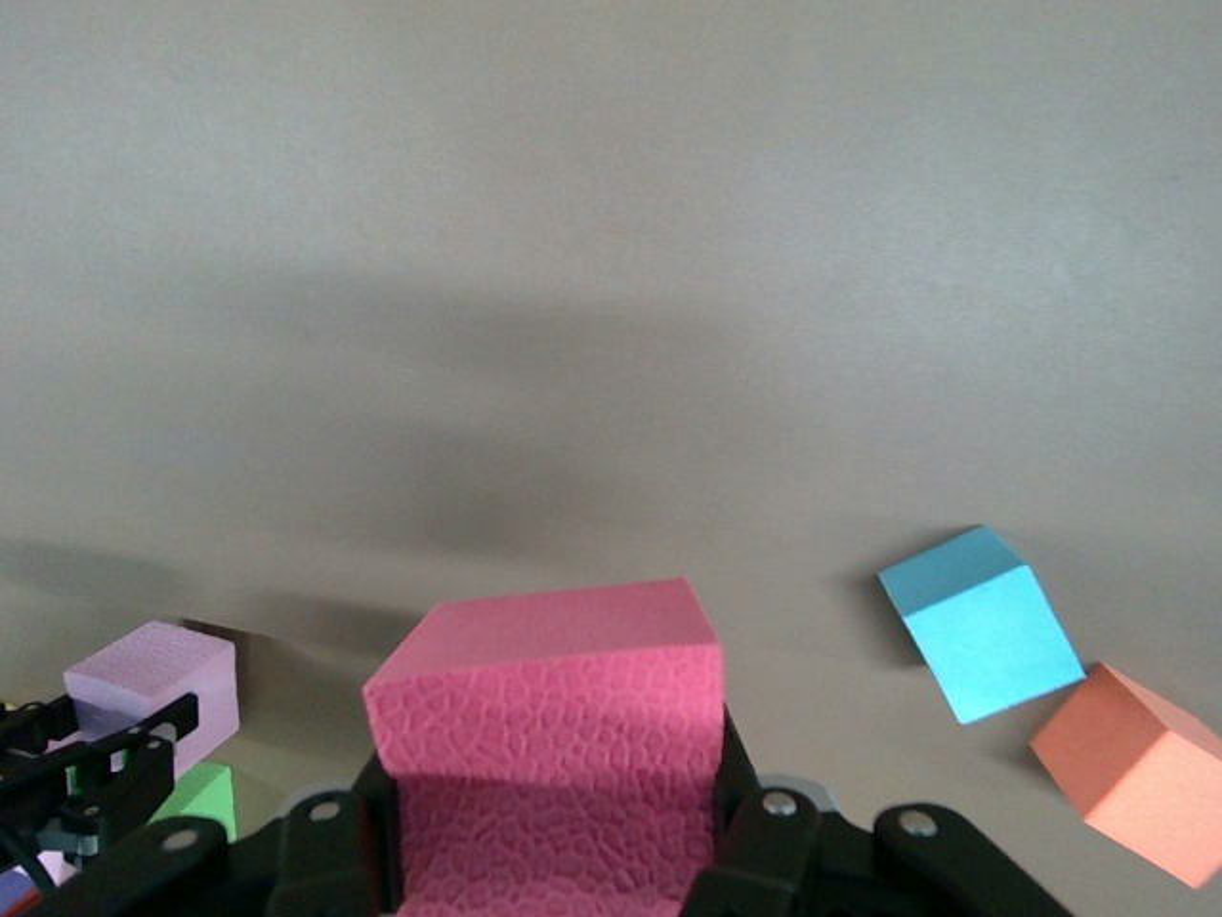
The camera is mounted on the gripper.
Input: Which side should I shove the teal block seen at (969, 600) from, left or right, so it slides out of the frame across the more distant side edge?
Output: Right.
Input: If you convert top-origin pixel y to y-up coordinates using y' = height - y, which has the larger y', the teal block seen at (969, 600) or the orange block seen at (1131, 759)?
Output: The teal block.
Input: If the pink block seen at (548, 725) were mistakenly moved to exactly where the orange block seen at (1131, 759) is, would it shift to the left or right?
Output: Right.
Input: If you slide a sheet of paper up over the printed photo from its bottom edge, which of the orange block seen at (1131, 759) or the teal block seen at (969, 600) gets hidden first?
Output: The orange block.
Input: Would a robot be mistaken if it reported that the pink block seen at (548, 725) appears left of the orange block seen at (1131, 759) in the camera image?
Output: No.
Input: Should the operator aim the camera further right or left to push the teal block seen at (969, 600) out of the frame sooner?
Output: Left.
